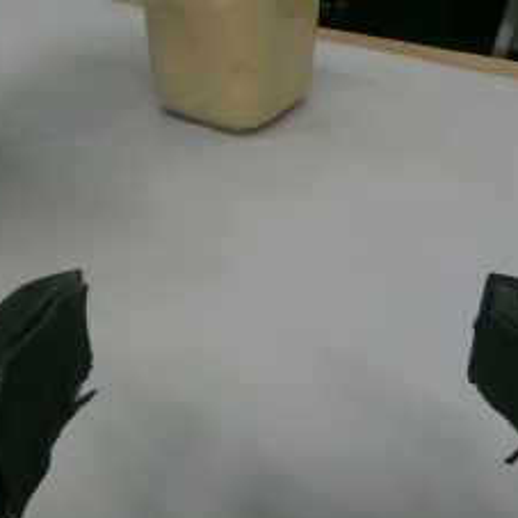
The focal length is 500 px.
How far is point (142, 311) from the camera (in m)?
0.193
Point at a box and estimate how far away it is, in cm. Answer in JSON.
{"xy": [231, 62], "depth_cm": 26.4}
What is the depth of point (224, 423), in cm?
15.7
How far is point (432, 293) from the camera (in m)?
0.196
